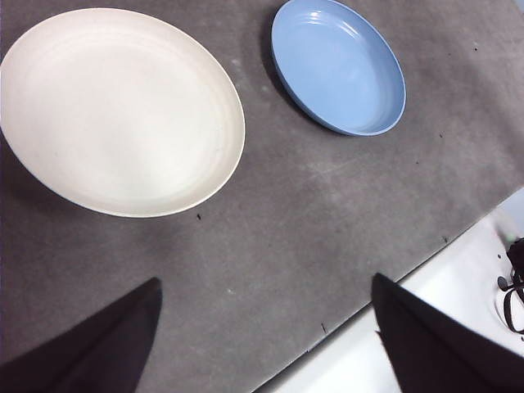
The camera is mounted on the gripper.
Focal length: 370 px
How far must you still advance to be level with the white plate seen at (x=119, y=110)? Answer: 23.6 cm.
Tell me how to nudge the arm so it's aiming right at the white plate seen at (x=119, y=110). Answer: 13.5 cm left, 2.6 cm up.
